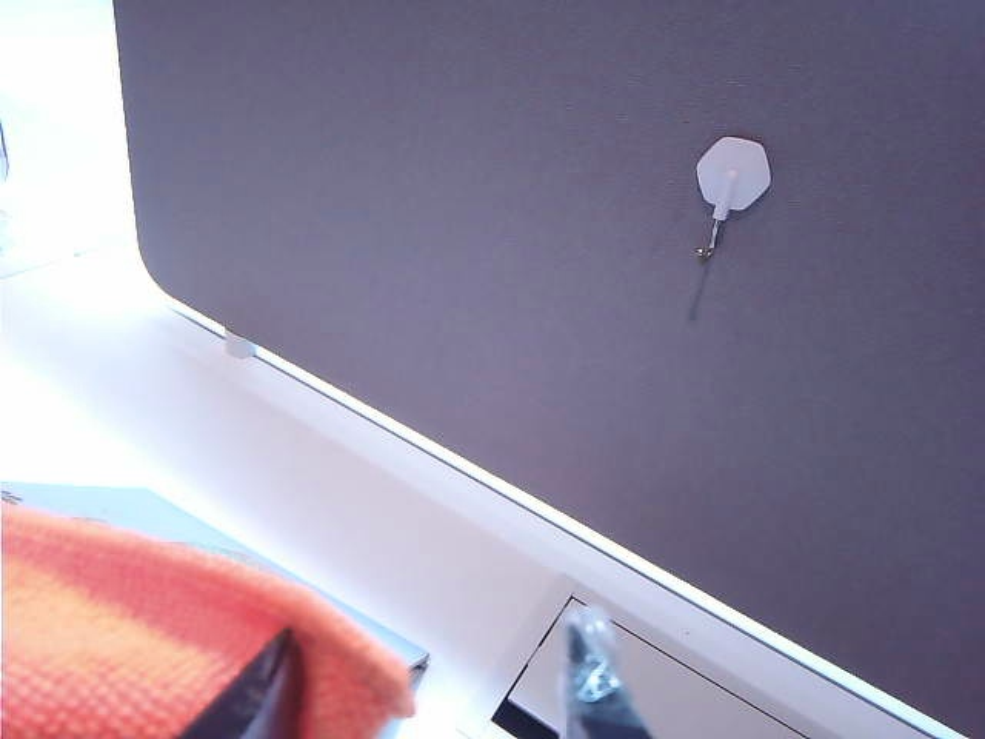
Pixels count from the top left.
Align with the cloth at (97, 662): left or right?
Left, judging by the image.
